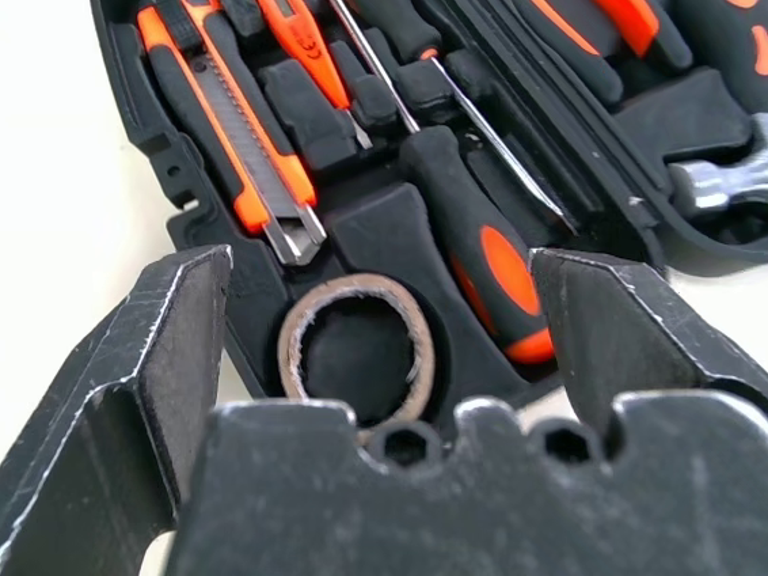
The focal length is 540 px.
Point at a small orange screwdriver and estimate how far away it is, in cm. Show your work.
Pixel: (288, 15)
Opposite edges: (288, 53), (321, 34)
Apparent size = sqrt((321 - 288)^2 + (53 - 34)^2) = 38 px
Physical size: about 1.6 cm
Distance from the camera = focal length * physical size / apparent size = 540 * 1.6 / 38 = 22.7 cm
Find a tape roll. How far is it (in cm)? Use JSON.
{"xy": [354, 287], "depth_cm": 17.8}
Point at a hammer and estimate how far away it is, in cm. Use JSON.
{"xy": [725, 11], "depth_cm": 21.5}
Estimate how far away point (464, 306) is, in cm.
17.8
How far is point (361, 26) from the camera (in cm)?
23.3
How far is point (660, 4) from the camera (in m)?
0.225
